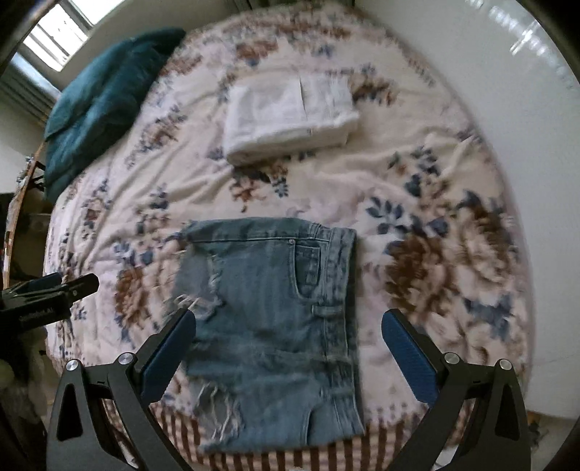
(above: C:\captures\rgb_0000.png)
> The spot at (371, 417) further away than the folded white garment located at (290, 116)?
no
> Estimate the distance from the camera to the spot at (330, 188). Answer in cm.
34.2 cm.
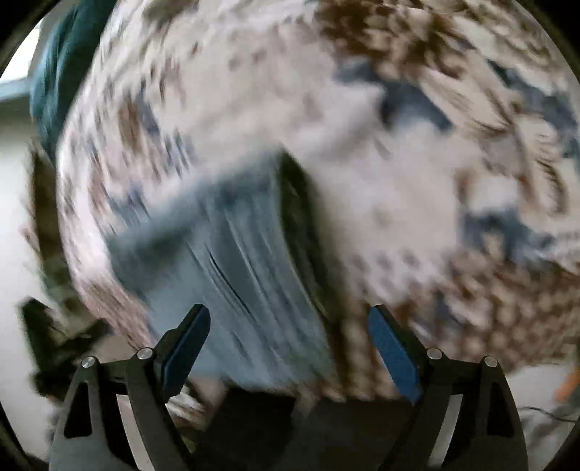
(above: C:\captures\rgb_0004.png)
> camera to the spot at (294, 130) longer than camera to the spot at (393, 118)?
yes
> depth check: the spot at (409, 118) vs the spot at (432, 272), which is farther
The spot at (432, 272) is the more distant one.
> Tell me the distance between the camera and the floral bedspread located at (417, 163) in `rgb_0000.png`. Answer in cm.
The camera is 32.1 cm from the floral bedspread located at (417, 163) in `rgb_0000.png`.
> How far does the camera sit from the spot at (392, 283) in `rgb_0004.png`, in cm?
Depth: 14.6 cm.
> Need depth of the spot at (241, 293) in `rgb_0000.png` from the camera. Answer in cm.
Looks like 32.7 cm.
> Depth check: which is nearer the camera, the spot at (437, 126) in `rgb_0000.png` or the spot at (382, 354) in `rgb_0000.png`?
The spot at (382, 354) in `rgb_0000.png` is in front.
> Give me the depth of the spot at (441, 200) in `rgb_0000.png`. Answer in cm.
It's about 30.0 cm away.
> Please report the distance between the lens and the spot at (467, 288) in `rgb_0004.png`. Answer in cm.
That's 11.9 cm.
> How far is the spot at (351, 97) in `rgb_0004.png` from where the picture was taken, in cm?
11.7 cm or so.
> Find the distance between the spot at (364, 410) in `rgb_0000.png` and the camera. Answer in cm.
Estimated at 25.5 cm.
